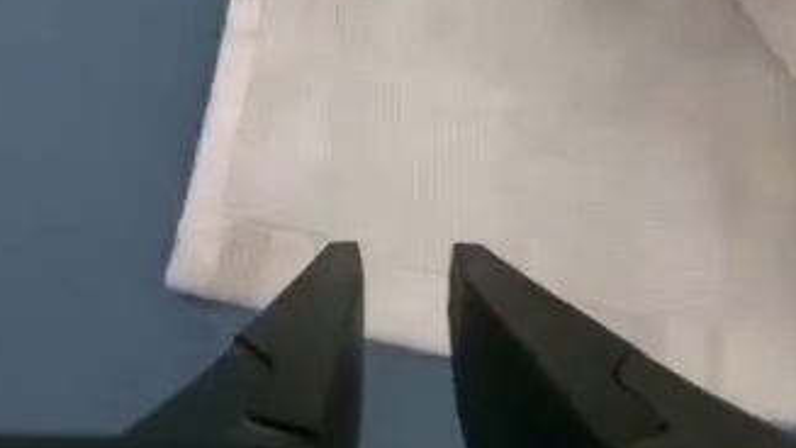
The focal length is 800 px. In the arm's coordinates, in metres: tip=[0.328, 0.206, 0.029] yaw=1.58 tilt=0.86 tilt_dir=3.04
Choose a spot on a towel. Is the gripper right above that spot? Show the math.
Towel: at (283, 220)
Going straight down, the gripper lands at: (372, 339)
Error right in the picture ≈ -0.017 m
Error up in the picture ≈ 0.022 m
Picture right, in the arm's axes = (cos(yaw), sin(yaw)) = (cos(1.58), sin(1.58)) = (-0.009, 1.000)
Picture up, in the arm's axes = (-sin(yaw), cos(yaw)) = (-1.000, -0.009)
Move = error right · picture right + error up · picture up = -0.017 · (-0.009, 1.000) + 0.022 · (-1.000, -0.009) = (-0.022, -0.017) m
Target = tip + move = (0.328, 0.206) + (-0.022, -0.017) = (0.306, 0.189) m
Length of the move = √((-0.022)² + (-0.017)²) = 0.028 m
Lined up (within 0.02 m)? 0.028 ≥ 0.02, so no
